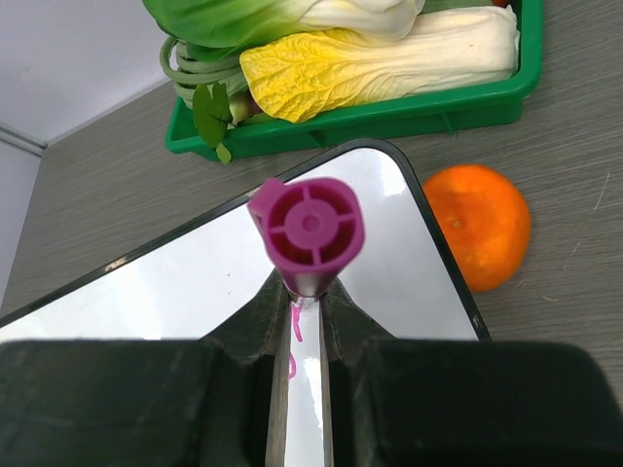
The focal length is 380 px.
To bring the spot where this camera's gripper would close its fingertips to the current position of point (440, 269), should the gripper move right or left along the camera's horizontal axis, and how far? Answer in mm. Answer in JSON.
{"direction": "right", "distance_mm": 66}

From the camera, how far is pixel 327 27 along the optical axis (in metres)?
0.28

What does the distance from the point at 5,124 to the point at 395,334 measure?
0.90 metres

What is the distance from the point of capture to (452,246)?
0.24 meters

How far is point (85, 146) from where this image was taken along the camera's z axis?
67.4 centimetres

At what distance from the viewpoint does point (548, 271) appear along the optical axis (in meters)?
0.26

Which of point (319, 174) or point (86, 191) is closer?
point (319, 174)

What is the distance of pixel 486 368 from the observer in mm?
33

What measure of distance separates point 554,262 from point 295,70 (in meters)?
0.23

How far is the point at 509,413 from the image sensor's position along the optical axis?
31mm

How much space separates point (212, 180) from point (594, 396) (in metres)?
0.46

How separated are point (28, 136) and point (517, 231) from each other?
928 mm

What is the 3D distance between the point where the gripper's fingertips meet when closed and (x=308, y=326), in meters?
0.06

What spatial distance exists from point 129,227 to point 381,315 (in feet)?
1.45

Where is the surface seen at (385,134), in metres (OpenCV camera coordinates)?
(0.065, -0.087, 0.338)

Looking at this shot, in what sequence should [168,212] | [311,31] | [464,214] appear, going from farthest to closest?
1. [168,212]
2. [311,31]
3. [464,214]

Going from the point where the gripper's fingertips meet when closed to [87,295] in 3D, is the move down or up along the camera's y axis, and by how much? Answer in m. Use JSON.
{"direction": "down", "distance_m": 0.021}

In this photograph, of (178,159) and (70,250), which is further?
(70,250)

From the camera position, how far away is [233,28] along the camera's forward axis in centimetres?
29.7

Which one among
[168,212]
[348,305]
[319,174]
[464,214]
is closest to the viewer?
[348,305]

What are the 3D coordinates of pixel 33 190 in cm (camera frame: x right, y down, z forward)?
(-54.3, -8.4, 73.3)

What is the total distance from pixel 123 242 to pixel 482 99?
472 mm

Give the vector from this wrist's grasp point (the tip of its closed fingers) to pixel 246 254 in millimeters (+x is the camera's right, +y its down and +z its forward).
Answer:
(-34, -6, 61)

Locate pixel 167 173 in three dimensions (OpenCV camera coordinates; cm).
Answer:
(-19.7, -8.1, 51.5)

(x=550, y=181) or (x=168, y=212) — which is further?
(x=168, y=212)

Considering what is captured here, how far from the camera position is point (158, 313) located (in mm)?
225

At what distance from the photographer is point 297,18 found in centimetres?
27.8
